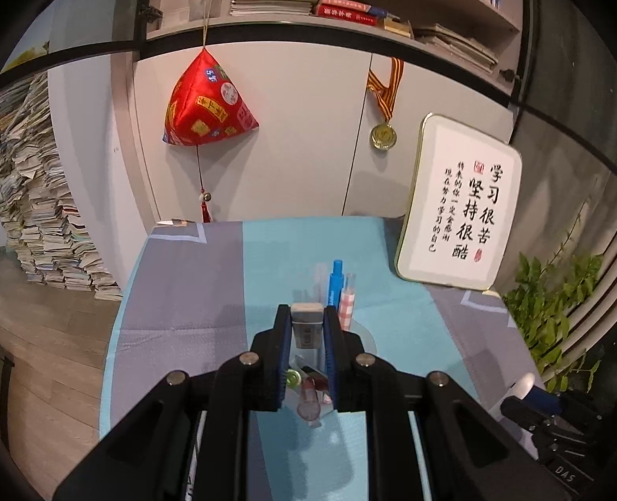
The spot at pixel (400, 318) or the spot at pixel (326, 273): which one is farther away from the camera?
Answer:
The spot at pixel (326, 273).
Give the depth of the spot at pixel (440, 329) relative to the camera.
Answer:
About 271 mm.
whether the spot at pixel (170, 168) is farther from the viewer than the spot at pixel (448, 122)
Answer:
Yes.
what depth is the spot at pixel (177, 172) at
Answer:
About 504 mm.
